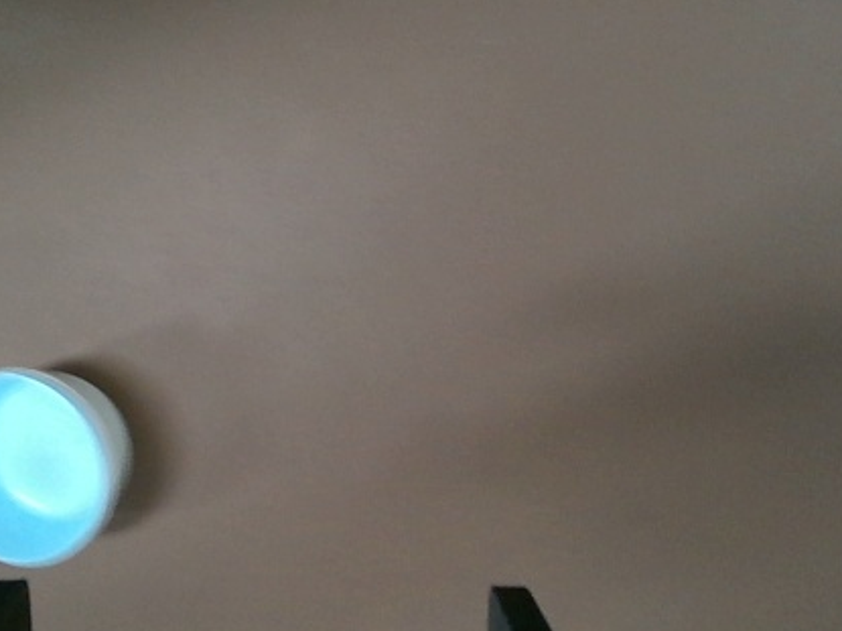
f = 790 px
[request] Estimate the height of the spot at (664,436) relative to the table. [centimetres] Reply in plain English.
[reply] Its height is 0.0 cm.
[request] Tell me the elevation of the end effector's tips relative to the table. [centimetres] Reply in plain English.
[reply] The drop is 32.2 cm.
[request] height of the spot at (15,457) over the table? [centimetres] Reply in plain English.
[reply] Its height is 1.7 cm.
